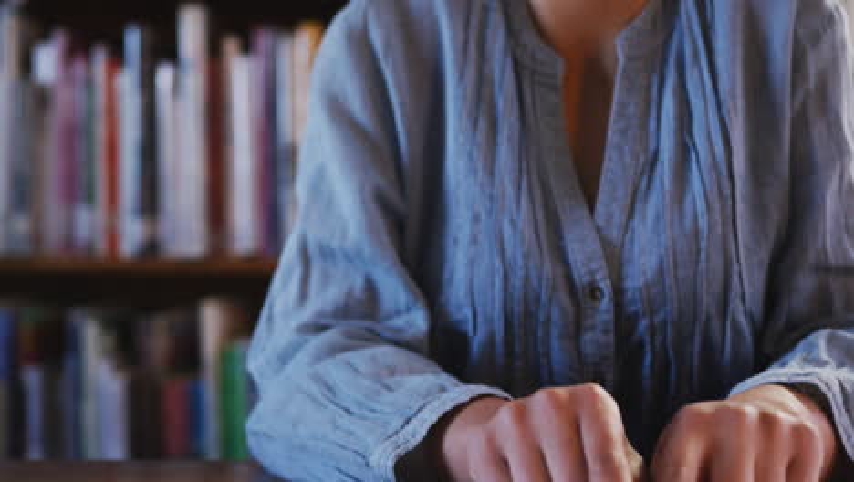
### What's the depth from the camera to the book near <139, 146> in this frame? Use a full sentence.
The camera is separated from the book near <139, 146> by 1.437 m.

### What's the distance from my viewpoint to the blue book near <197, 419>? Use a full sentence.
The blue book near <197, 419> sits 1.464 m from the camera.

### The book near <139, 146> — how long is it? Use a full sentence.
A ruler laid along the book near <139, 146> would read about 0.245 m.

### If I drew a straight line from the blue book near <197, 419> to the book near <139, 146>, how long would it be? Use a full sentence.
The estimated distance from the book near <139, 146> to the blue book near <197, 419> is 0.300 m.

